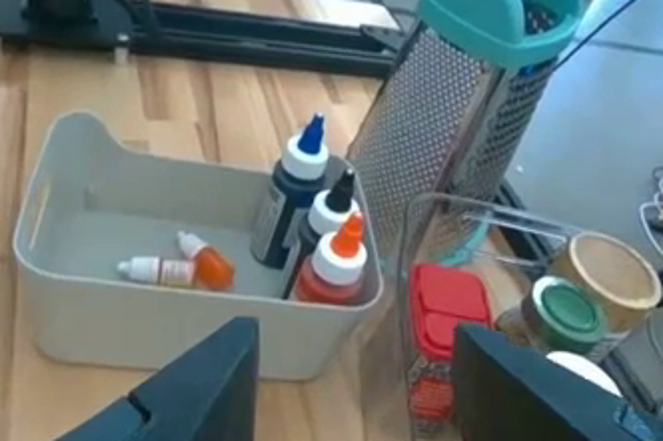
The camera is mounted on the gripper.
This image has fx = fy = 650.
### If this photo were printed on clear film and viewed from the front, would the white cap at pixel (306, 166) be on the right or left of the grater?
Left.

### Would 'it's to the left of the white cap at pixel (306, 166)' be a correct hint for locating the grater in this photo?
No.

